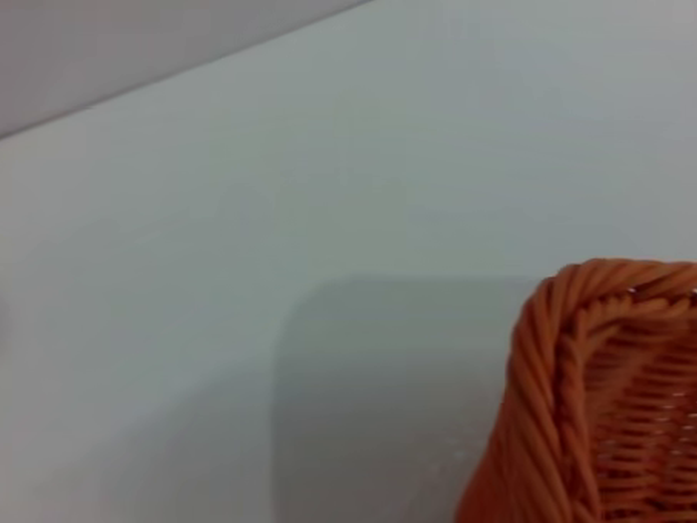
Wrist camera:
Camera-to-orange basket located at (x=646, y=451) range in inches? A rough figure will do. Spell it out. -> eleven inches
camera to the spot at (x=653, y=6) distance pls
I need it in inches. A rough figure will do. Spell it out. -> sixteen inches
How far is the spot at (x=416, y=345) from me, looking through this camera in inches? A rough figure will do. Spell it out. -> twelve inches
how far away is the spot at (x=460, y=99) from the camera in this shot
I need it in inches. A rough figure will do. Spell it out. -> fourteen inches
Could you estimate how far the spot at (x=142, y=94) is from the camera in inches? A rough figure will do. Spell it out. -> twelve inches
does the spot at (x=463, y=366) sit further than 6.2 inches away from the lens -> yes
